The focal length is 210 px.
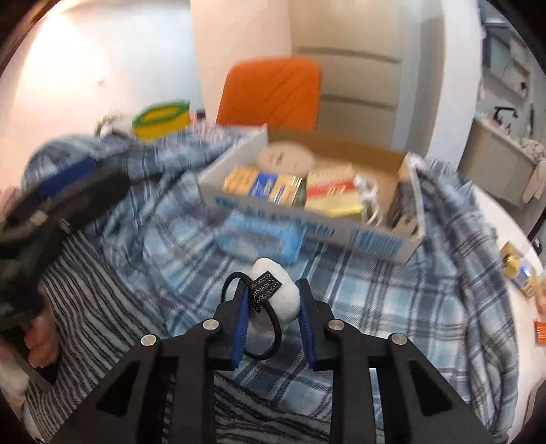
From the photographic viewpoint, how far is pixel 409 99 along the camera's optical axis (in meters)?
1.021

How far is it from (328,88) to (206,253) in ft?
3.184

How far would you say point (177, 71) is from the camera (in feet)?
7.257

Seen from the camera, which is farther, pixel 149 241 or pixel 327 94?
pixel 327 94

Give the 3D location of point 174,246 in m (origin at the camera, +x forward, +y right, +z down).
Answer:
(0.210, -0.106, 0.017)

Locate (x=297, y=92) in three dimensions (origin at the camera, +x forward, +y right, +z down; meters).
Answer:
(0.415, 0.057, -0.325)

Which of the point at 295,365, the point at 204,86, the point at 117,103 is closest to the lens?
the point at 295,365

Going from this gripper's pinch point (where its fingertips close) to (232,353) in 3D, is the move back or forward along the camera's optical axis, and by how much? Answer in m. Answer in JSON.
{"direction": "back", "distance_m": 0.065}

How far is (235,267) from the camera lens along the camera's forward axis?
0.191 metres

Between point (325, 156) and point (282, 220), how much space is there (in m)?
0.176

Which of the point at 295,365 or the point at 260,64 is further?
the point at 260,64

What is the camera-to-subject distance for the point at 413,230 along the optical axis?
0.162m

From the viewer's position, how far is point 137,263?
19.7cm

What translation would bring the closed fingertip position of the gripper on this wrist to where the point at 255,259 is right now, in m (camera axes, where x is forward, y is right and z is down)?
(0.058, -0.017, -0.010)

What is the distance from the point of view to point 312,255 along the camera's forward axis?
19.0 centimetres

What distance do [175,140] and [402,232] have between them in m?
0.431

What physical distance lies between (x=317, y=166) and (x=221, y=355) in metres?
0.290

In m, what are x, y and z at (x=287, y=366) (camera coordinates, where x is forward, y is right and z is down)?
(0.124, 0.010, 0.095)

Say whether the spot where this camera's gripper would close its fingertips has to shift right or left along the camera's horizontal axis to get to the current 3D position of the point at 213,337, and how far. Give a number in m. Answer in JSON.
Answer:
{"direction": "left", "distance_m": 0.024}

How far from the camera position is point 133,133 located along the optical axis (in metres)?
0.381

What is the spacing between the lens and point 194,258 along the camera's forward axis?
0.200m

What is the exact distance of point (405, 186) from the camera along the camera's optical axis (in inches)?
7.31

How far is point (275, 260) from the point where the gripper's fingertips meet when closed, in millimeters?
50

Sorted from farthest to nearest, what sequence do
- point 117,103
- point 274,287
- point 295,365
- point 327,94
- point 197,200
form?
point 117,103, point 327,94, point 197,200, point 295,365, point 274,287

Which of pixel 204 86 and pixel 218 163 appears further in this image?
pixel 204 86

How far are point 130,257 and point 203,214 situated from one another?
10.4 cm

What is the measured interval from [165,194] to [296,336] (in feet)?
0.795
